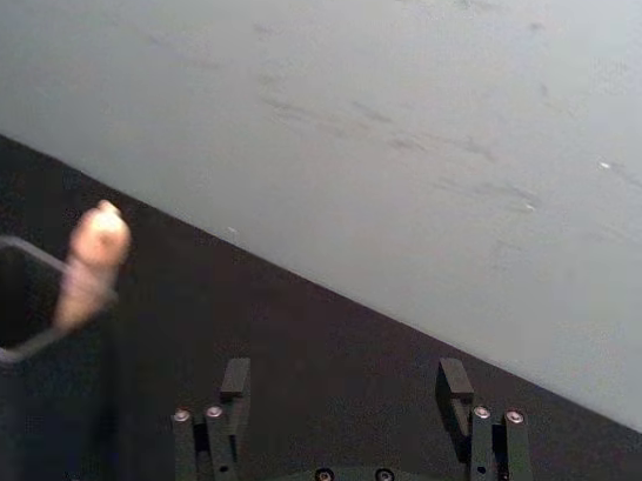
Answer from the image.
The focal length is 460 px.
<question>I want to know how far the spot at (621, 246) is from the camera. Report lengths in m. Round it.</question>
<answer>It's 0.37 m away.</answer>
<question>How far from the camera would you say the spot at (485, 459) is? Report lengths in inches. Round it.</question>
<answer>Estimated at 5 in.</answer>
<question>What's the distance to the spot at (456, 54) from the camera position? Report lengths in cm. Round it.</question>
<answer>That's 37 cm.</answer>
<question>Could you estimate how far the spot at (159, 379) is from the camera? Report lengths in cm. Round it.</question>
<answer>The depth is 34 cm.</answer>
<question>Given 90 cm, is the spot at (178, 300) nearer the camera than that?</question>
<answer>yes</answer>
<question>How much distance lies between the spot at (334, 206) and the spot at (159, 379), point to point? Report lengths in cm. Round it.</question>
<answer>Estimated: 22 cm.</answer>
